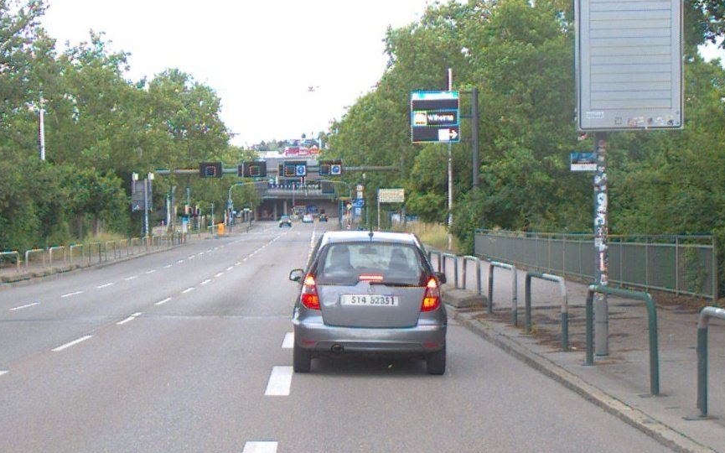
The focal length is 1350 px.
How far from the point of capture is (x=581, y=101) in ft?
52.7

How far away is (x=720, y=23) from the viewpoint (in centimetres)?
1943

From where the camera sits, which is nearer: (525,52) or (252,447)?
(252,447)

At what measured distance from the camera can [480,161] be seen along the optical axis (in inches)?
2796

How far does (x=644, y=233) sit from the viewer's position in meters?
30.7

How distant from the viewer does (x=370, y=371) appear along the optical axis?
50.1 ft

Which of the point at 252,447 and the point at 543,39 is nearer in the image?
the point at 252,447

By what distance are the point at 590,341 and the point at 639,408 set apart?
642cm

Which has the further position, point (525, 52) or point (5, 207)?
point (5, 207)

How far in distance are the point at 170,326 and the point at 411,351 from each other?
30.3 ft

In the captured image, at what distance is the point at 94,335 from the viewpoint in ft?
68.0

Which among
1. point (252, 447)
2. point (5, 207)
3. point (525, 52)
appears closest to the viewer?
point (252, 447)

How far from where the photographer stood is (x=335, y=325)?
1441 centimetres

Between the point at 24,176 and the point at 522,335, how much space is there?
149 ft

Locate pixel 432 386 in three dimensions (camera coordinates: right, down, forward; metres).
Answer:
(0.71, 1.56, 13.95)

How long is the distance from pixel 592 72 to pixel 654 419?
6091 mm

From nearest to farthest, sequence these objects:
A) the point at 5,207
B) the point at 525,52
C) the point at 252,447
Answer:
the point at 252,447 → the point at 525,52 → the point at 5,207

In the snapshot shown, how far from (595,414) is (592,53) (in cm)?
566

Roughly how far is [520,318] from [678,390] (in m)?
9.68

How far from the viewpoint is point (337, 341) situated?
14287 millimetres

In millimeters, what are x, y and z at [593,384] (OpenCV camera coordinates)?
(2286, 1493, 13533)

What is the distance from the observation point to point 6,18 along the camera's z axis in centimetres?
5429

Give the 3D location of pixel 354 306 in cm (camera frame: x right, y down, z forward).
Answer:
(-9, 82, 1449)
